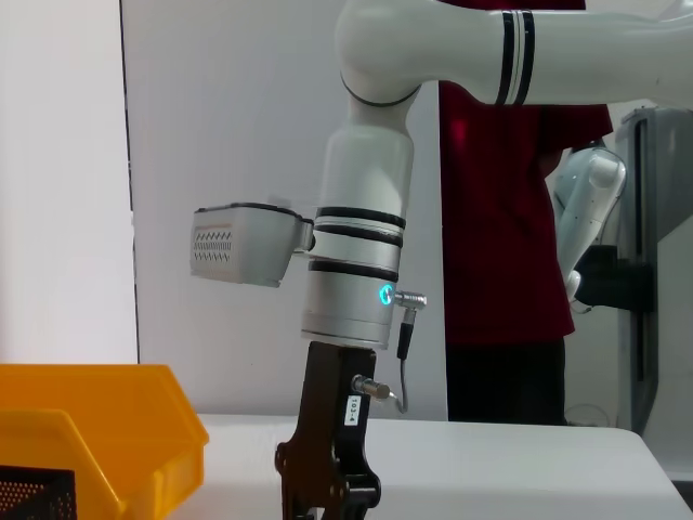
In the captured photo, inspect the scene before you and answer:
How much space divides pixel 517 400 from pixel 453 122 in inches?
16.22

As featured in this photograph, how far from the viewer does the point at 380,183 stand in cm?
41.2

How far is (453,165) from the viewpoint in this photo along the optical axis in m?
0.93

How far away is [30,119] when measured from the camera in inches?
26.29

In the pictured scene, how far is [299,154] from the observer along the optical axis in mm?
827

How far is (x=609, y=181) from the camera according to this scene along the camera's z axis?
157.6 centimetres

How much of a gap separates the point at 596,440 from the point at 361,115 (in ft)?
1.52

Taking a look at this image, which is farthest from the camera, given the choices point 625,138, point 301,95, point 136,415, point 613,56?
point 625,138

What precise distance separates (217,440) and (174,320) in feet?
0.62

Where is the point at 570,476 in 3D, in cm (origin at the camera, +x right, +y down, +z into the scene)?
(20.8, 19.3, 60.0)

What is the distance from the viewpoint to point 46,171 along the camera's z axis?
690 millimetres

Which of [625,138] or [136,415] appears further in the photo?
[625,138]

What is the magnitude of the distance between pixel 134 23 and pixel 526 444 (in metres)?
0.69

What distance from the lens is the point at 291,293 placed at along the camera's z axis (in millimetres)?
837

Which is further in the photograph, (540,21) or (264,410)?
(264,410)

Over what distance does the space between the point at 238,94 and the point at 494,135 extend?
1.180ft

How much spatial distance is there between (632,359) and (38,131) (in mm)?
1718

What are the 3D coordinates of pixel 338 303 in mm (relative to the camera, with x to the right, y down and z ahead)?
(-1, 25, 396)

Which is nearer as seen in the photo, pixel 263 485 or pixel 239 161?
pixel 263 485

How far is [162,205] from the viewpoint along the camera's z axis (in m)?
0.85

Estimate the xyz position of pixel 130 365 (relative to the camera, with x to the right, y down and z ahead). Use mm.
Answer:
(-170, 84, 542)

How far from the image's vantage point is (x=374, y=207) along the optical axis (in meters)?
0.41

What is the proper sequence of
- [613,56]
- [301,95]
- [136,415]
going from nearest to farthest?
[613,56] < [136,415] < [301,95]
